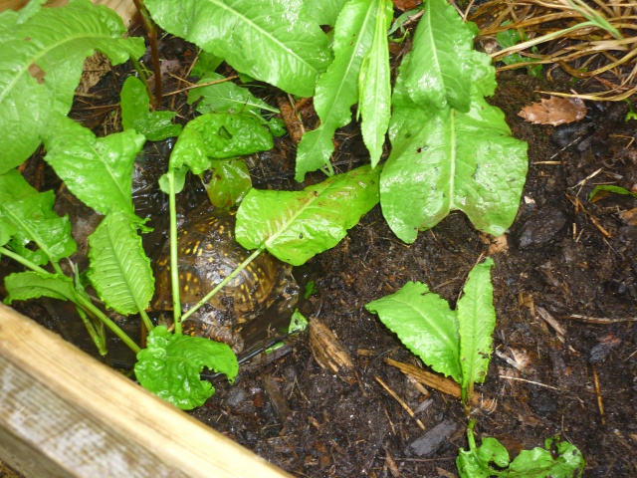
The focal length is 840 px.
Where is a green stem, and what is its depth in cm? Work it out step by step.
Position in the image: (174, 251)
Endpoints: (170, 169), (178, 335)
Apparent size = √((178 - 170)² + (335 - 169)²) = 166 px
Physical size ≈ 13.3 cm
Depth = focal length × physical size / apparent size = 840 × 13.3 / 166 = 67.3 cm
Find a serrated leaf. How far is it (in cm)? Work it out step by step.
Position in the image: (452, 169)
Endpoints: (380, 182), (526, 156)
Apparent size = √((526 - 380)² + (182 - 156)²) = 148 px
Physical size ≈ 12.1 cm
Depth = focal length × physical size / apparent size = 840 × 12.1 / 148 = 68.7 cm
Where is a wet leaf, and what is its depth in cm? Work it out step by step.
Position in the image: (306, 215)
Endpoints: (237, 239), (377, 191)
Apparent size = √((377 - 237)² + (239 - 191)²) = 148 px
Physical size ≈ 12.2 cm
Depth = focal length × physical size / apparent size = 840 × 12.2 / 148 = 69.2 cm
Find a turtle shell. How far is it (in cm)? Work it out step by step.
Position in the image: (215, 266)
Endpoints: (164, 246), (295, 299)
Apparent size = √((295 - 164)² + (299 - 246)²) = 141 px
Physical size ≈ 12.0 cm
Depth = focal length × physical size / apparent size = 840 × 12.0 / 141 = 71.5 cm
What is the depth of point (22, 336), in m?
0.53
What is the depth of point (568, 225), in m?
0.69
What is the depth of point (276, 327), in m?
0.71
